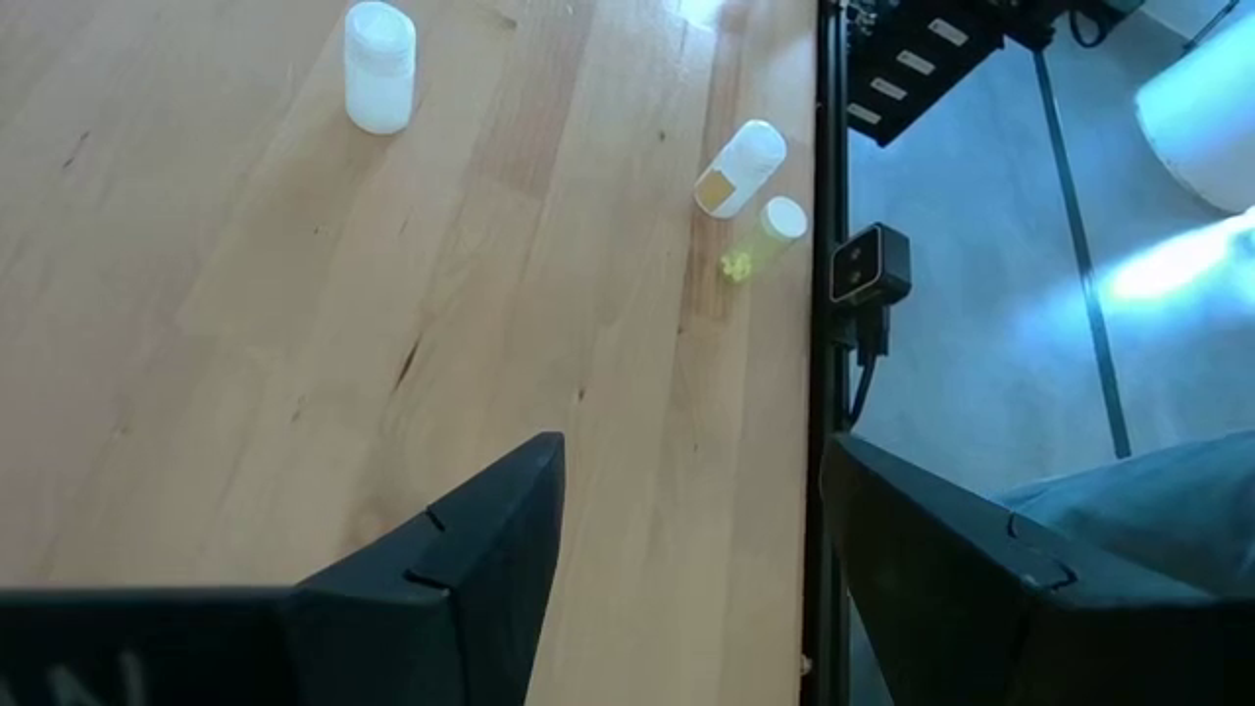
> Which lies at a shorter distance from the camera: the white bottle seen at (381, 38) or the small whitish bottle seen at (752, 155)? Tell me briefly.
The white bottle, it seems.
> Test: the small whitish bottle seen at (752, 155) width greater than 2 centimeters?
yes
